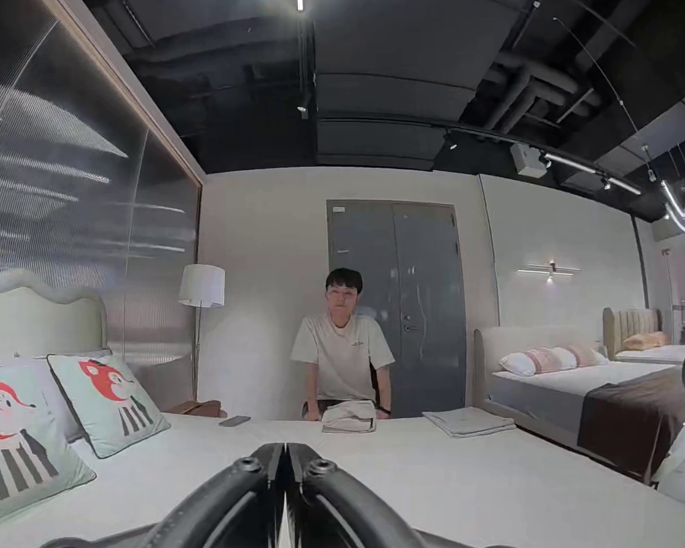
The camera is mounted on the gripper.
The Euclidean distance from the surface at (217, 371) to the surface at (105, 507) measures 2.4 meters.
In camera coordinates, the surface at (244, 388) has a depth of 2.5 meters.
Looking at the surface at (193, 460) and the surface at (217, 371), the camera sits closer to the surface at (193, 460).
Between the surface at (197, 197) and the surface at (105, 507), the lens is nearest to the surface at (105, 507).
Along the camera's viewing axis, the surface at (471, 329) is 3.0 meters out.
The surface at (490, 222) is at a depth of 3.3 meters.
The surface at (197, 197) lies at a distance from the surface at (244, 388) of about 2.1 meters.
